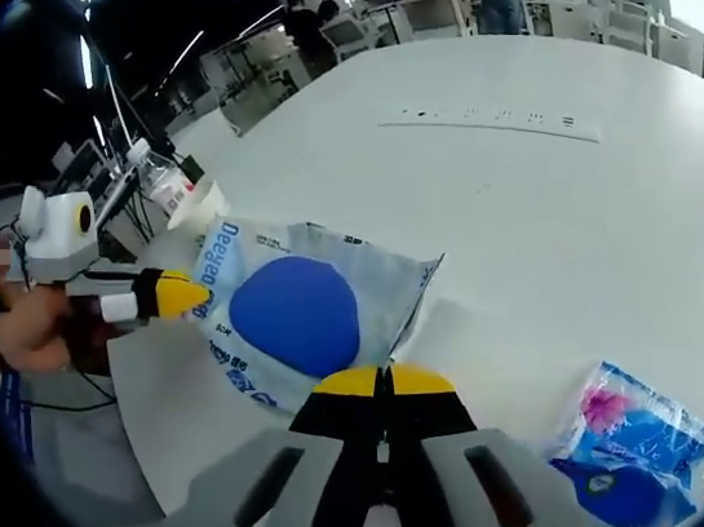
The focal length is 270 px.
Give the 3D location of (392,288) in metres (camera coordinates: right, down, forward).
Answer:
(0.022, 0.014, 0.152)

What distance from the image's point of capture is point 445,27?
4.109 feet

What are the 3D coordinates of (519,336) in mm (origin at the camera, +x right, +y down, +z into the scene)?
(96, 45, 134)

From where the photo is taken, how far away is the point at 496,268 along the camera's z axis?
0.16 meters

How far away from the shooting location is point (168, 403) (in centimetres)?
21.1

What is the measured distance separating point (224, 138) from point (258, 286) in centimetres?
198.2

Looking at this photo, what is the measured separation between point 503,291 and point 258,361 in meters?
0.17

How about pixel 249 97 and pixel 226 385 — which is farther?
pixel 249 97

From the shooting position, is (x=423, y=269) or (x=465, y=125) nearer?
(x=423, y=269)

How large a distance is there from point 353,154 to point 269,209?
12.5 cm

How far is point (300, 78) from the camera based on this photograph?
3.47 m

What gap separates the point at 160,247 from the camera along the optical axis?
441mm

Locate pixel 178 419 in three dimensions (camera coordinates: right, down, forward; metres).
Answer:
(-0.172, 0.155, 0.195)

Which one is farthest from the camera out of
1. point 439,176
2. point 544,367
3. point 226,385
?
point 439,176

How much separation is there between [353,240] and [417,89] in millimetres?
354

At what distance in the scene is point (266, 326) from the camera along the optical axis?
17.3 cm

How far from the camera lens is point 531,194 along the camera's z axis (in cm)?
18.2

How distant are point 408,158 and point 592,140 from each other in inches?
8.31

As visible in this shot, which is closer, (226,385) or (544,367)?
(544,367)

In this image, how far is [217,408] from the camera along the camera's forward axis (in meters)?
0.19

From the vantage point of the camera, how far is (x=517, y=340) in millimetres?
133

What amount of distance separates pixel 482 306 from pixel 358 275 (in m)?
0.08

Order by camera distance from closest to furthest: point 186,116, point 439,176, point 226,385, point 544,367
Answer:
point 544,367 → point 226,385 → point 439,176 → point 186,116
